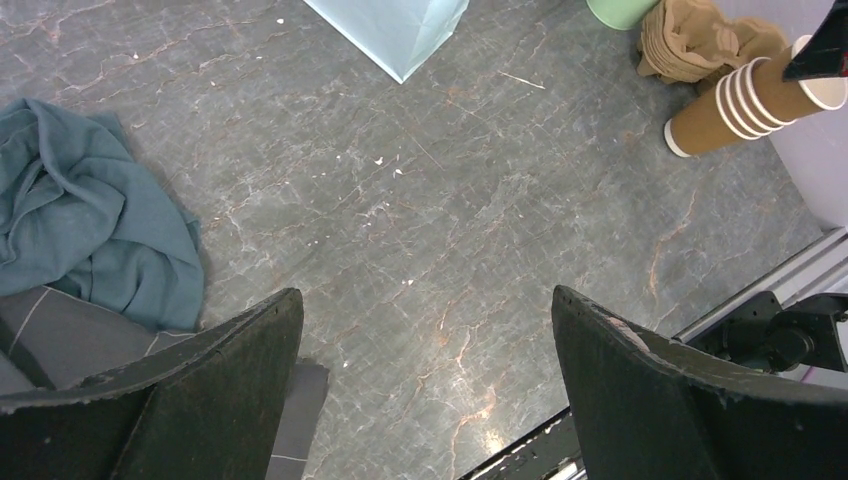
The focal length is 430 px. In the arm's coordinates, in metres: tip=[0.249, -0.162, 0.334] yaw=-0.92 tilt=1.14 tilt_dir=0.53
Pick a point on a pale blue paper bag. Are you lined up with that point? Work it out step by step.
Pale blue paper bag: pixel (389, 30)
Spot straight below the gripper: (353, 332)
Offset right in the image ≈ 0.022 m
Offset up in the image ≈ 0.314 m
Image right, in the arm's axes = (cos(yaw), sin(yaw)) = (cos(-0.92), sin(-0.92)) = (0.606, -0.796)
Image up, in the arm's axes = (-sin(yaw), cos(yaw)) = (0.796, 0.606)
Move = offset right × image right + offset up × image up = 0.022 × (0.606, -0.796) + 0.314 × (0.796, 0.606) = (0.263, 0.173) m
Target = tip + move = (0.249, -0.162) + (0.263, 0.173) = (0.512, 0.011) m
Distance to move = √(0.263² + 0.173²) = 0.315 m
Lined up (within 0.02 m)? 0.315 ≥ 0.02, so no
